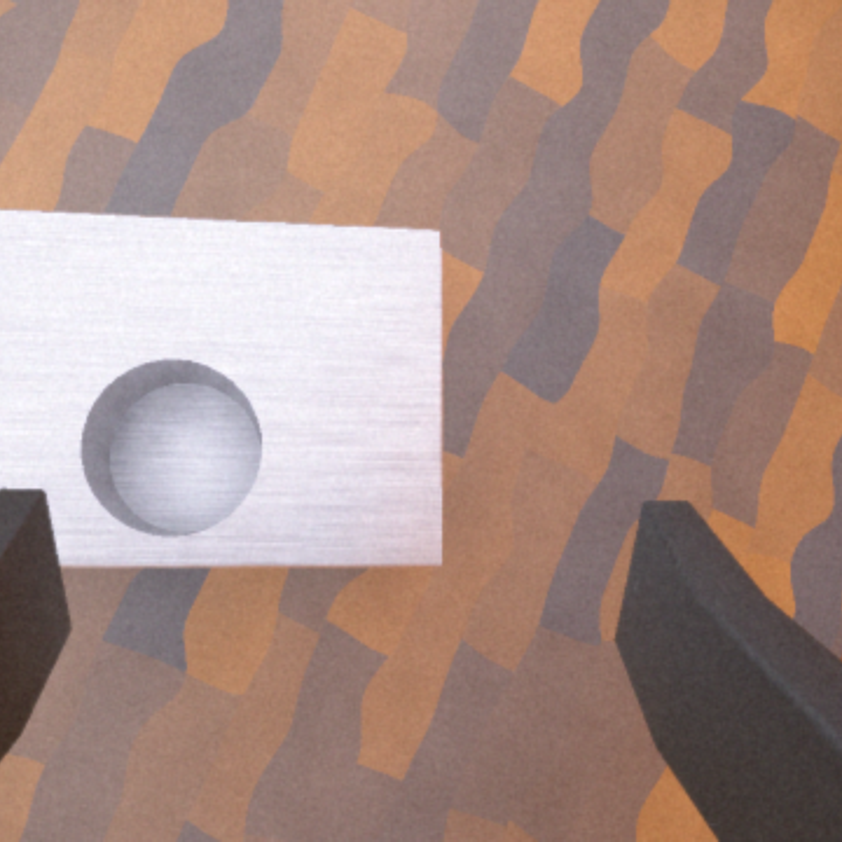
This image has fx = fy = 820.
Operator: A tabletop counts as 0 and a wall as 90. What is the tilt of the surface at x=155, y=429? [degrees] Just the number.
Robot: 0
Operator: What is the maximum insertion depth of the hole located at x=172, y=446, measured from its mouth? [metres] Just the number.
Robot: 0.034
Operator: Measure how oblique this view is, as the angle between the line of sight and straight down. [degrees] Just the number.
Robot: 13
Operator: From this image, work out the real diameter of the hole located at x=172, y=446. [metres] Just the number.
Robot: 0.036
